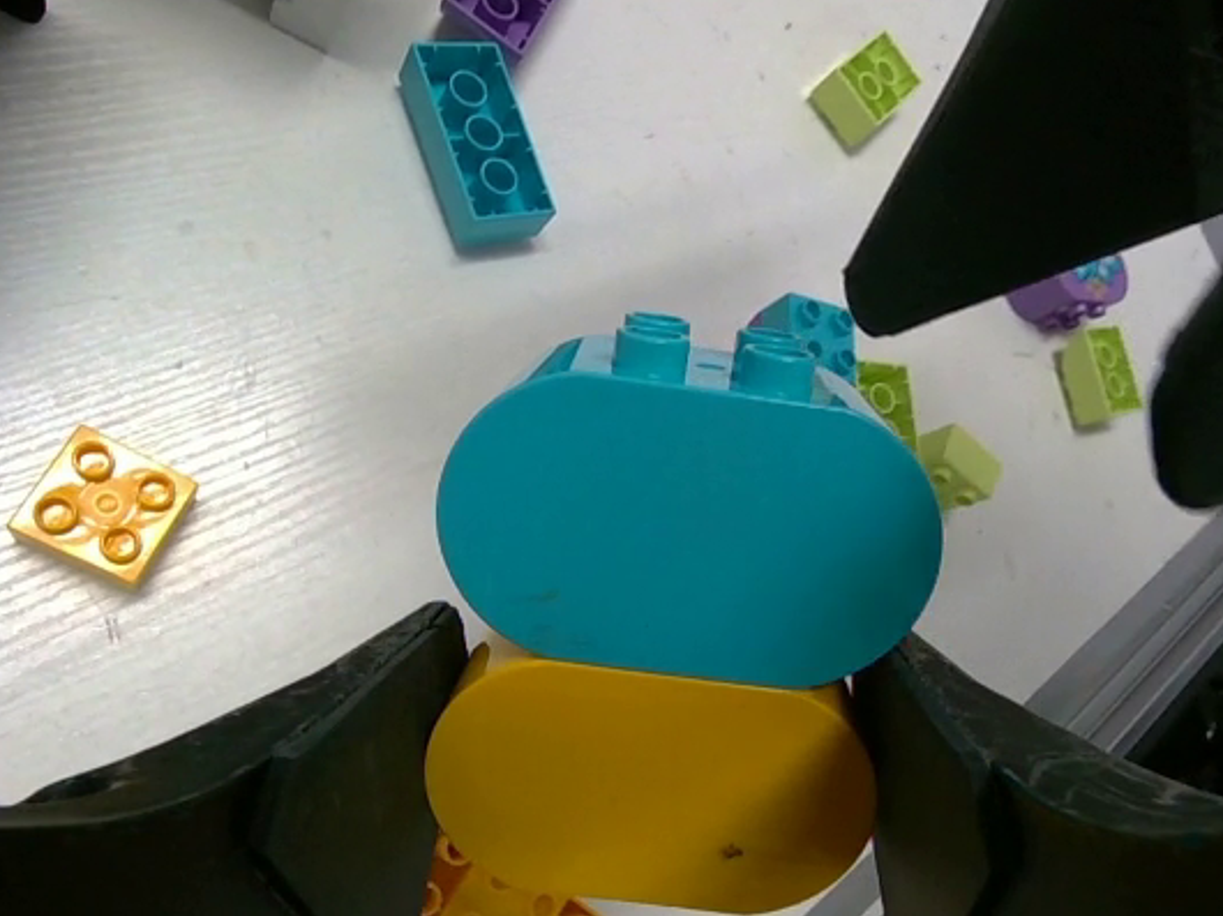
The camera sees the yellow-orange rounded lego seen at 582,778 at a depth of 0.12 m.
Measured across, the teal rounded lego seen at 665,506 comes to 0.06 m.
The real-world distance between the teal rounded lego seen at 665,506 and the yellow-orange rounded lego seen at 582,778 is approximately 0.04 m.
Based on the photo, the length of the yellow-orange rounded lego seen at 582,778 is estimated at 0.06 m.
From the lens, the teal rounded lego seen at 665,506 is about 0.11 m away.
